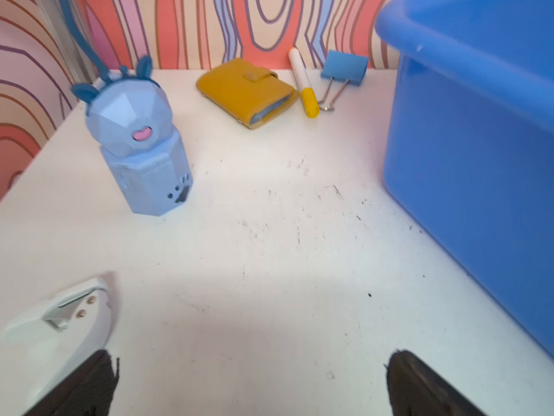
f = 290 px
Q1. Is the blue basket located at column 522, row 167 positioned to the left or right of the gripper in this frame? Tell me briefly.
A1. My answer: right.

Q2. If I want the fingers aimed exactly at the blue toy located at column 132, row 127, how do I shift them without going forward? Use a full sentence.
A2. Move 7.7 cm left and 4.4 cm up to align with the blue toy located at column 132, row 127.

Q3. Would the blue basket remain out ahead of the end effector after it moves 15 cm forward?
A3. No

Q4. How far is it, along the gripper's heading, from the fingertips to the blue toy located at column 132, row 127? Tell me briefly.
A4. Still 12.9 cm.

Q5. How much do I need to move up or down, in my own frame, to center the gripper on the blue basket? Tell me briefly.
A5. Offset is 4.1 cm up.

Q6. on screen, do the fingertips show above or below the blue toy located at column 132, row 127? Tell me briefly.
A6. The fingertips appear below the blue toy located at column 132, row 127 in the 2D image.

